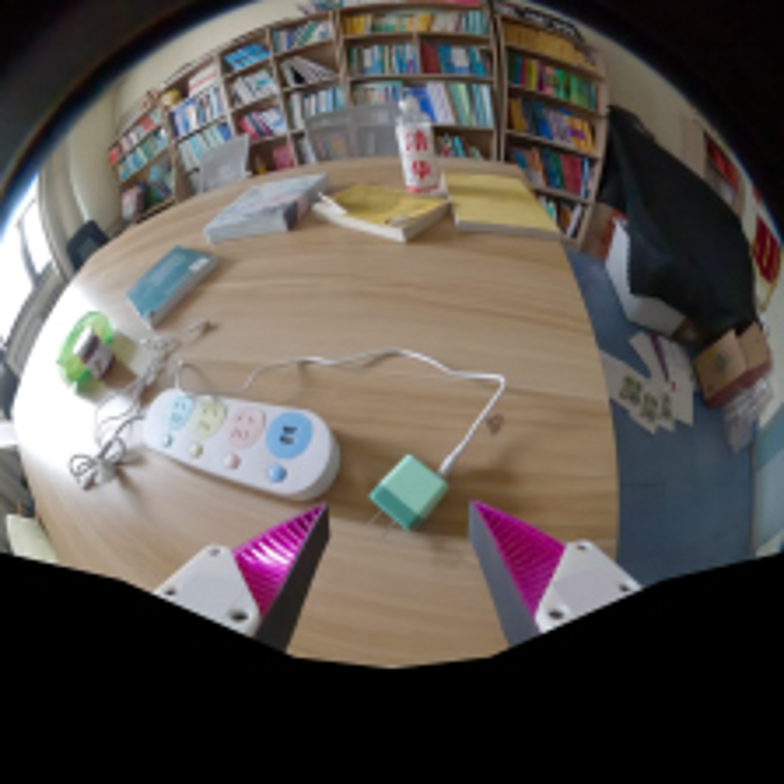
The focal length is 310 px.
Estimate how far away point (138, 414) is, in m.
0.285
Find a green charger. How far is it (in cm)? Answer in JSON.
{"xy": [411, 491], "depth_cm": 20.4}
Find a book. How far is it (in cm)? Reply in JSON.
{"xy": [393, 218], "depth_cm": 40.5}
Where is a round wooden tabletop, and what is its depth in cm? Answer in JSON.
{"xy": [526, 334], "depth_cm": 30.4}
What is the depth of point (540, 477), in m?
0.226
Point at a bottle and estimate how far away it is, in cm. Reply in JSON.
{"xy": [418, 148], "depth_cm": 38.6}
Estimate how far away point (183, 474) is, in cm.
25.0
